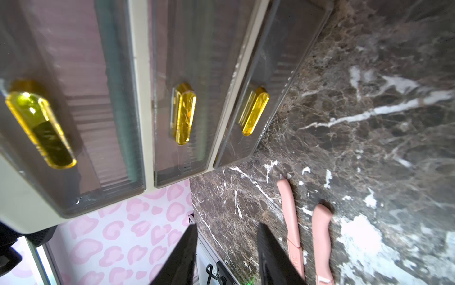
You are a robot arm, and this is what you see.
which is deeper the gold handle located at [184, 102] or the yellow handle located at [258, 99]
The yellow handle
How wide is the gold handle located at [184, 102], for grasping purposes?
0.6 inches
What is the maximum extent of the gold handle located at [184, 102]?
1.9 inches
how wide the yellow handle located at [258, 99] is?
0.7 inches
The yellow handle located at [258, 99] length?
1.9 inches
